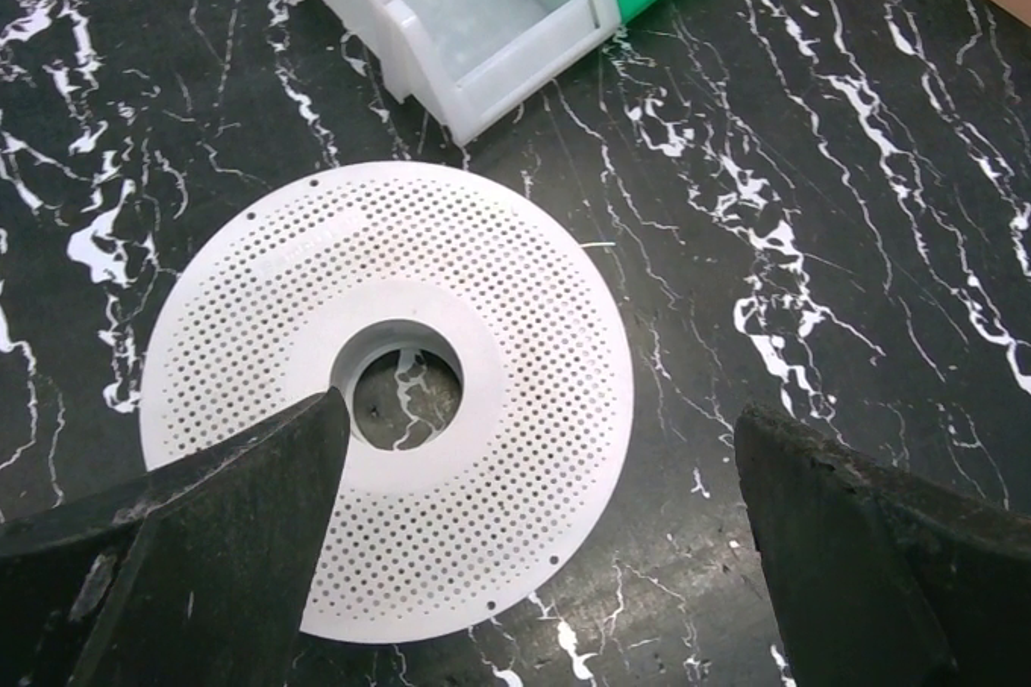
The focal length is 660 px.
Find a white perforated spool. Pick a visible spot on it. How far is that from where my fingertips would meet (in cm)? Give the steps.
Where the fingertips would meet: pixel (535, 407), depth ≈ 14.9 cm
White perforated spool: pixel (522, 293), depth ≈ 28.6 cm
Ahead = object depth − fingertip depth = 28.6 − 14.9 = 13.7 cm
Right of the fingertips ≈ -0.8 cm
Down from the fingertips ≈ -3.3 cm
Straight-line distance = √(ahead² + right² + down²) = √(13.7² + (-0.8)² + (-3.3)²) = 14.1 cm
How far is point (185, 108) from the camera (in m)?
0.355
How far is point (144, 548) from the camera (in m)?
0.075
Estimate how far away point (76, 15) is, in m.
0.359
